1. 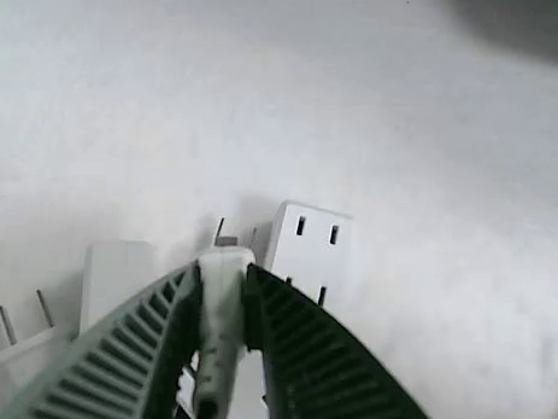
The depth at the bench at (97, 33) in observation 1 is 21.3cm.
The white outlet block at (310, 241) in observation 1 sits 18.5cm from the camera.
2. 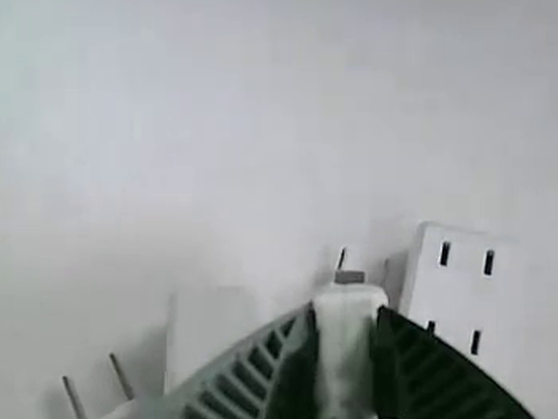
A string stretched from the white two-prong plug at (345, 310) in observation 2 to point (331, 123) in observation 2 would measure 9.5cm.
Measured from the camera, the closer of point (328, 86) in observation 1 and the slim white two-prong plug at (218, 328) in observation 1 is the slim white two-prong plug at (218, 328) in observation 1.
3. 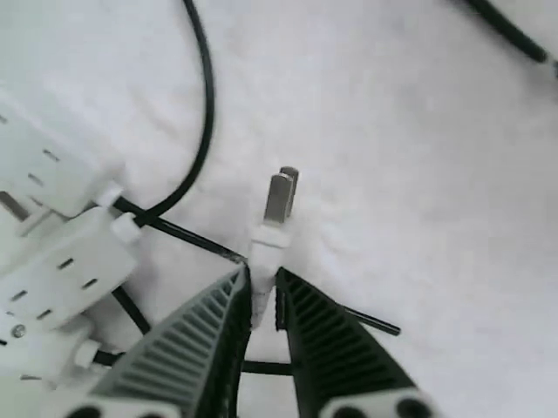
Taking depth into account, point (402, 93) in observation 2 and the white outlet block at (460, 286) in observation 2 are 6.8cm apart.
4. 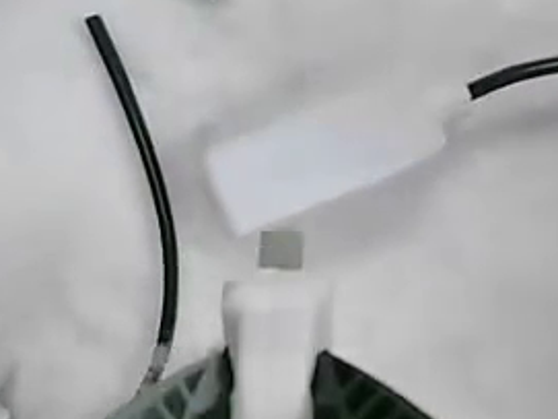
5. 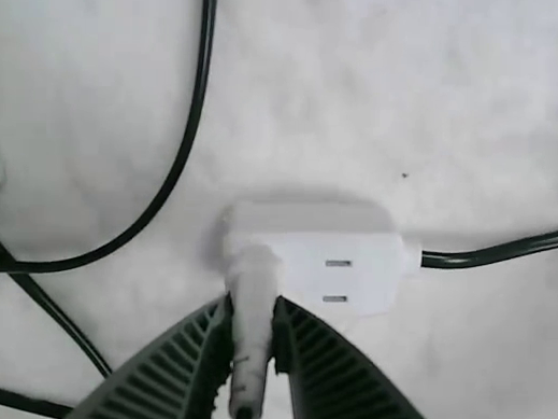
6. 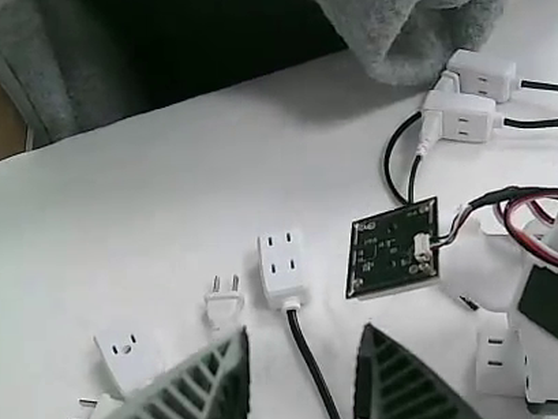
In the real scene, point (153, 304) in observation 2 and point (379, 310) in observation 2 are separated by 8.6cm, point to point.
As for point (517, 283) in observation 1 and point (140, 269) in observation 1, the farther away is point (517, 283) in observation 1.
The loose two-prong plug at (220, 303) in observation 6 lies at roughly 36.7cm from the camera.
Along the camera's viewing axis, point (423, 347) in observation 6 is 32.9cm out.
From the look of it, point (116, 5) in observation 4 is 20.4cm from the camera.
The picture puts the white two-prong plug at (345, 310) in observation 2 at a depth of 13.1cm.
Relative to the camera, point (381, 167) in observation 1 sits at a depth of 21.8cm.
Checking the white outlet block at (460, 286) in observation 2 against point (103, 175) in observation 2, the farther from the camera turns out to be point (103, 175) in observation 2.
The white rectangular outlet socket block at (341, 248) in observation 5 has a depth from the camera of 13.9cm.
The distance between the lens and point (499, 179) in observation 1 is 22.5cm.
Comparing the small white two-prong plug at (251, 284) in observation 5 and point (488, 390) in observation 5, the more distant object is point (488, 390) in observation 5.
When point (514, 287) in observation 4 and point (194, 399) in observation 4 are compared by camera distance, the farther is point (514, 287) in observation 4.
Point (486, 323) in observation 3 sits 17.1cm from the camera.
